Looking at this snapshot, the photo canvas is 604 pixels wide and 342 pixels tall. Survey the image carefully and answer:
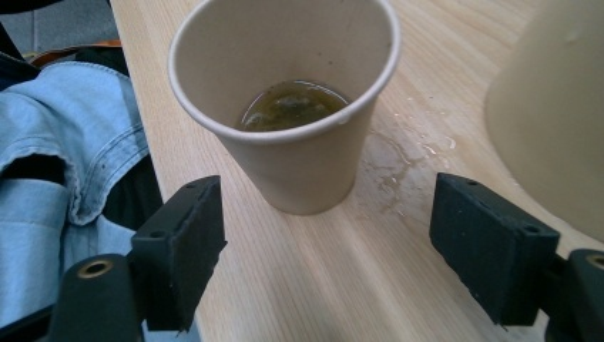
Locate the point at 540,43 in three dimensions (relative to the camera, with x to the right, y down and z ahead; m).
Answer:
(0.099, -0.053, 0.127)

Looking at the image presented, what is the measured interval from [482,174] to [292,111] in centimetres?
10.1

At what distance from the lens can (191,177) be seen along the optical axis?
173 mm

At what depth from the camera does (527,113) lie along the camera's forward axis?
13.5 centimetres

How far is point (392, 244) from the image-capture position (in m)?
0.144

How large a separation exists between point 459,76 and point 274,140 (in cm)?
16.0

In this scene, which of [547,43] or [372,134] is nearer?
[547,43]

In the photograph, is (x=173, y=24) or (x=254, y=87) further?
(x=173, y=24)

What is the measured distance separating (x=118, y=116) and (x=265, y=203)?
0.183m

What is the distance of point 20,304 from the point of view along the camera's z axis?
0.538 ft

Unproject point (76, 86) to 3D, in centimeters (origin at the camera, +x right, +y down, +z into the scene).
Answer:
(-20.9, -7.8, 28.4)

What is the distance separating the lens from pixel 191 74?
4.29 inches

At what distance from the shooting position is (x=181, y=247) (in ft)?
0.225

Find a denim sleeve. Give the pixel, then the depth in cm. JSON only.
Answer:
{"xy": [63, 158], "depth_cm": 19.8}

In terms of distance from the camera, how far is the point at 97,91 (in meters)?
0.283

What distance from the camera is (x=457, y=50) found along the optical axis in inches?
7.85

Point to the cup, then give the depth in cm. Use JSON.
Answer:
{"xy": [285, 107], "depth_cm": 14.6}

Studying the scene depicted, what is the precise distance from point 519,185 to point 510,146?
2.0 centimetres

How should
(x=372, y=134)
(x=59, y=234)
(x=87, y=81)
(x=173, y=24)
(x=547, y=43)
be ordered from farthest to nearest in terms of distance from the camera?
(x=87, y=81) > (x=173, y=24) > (x=59, y=234) > (x=372, y=134) > (x=547, y=43)
